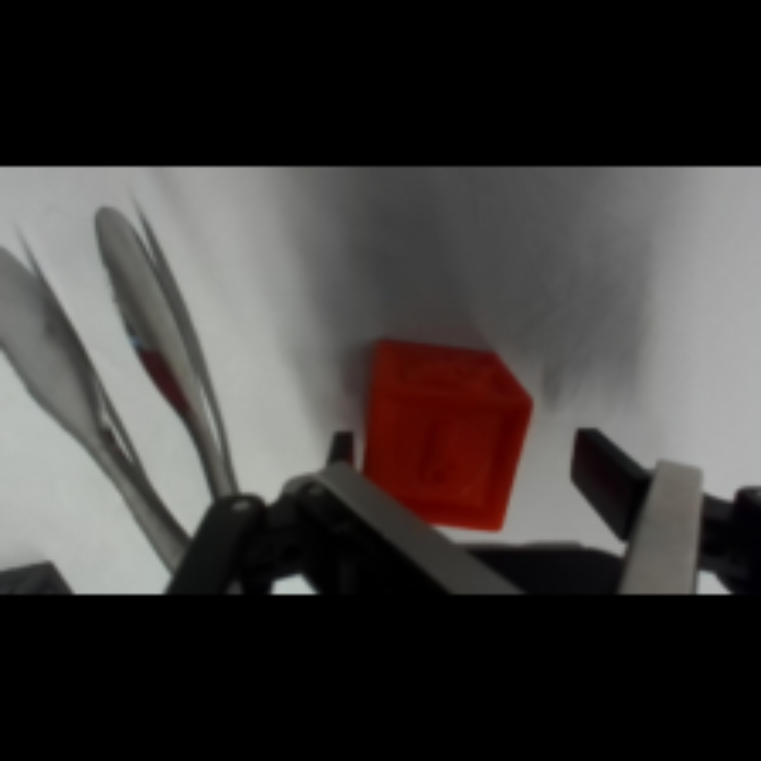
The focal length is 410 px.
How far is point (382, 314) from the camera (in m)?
0.17
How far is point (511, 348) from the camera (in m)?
0.17
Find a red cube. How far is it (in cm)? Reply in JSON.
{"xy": [446, 433], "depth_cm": 13.8}
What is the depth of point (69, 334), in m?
0.18
